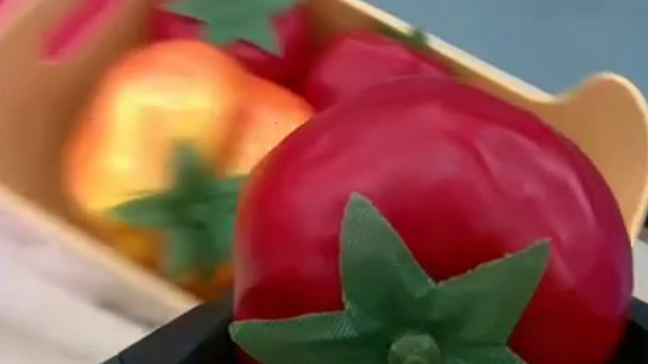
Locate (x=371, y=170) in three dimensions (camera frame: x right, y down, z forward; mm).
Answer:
(7, -1, 78)

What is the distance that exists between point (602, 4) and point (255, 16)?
4.830 ft

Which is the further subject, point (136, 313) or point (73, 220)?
point (136, 313)

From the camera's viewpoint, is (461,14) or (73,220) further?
(461,14)

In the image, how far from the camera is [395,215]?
0.250ft

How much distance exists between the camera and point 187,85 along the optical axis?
159 millimetres

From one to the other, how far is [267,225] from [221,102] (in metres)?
0.082

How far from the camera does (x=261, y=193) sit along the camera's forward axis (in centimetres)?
8.8

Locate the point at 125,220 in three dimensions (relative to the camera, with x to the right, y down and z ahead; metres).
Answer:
(-0.055, 0.011, 0.159)

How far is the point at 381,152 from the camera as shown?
0.079 metres

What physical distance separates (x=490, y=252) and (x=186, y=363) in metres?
0.044

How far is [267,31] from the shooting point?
0.207 metres

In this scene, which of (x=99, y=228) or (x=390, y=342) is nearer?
(x=390, y=342)

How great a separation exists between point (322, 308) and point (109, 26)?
0.176 m

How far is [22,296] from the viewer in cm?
22.7

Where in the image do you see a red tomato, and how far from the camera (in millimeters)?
[436, 238], 76 millimeters

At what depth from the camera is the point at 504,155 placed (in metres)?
0.077

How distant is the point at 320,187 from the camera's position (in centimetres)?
8.0
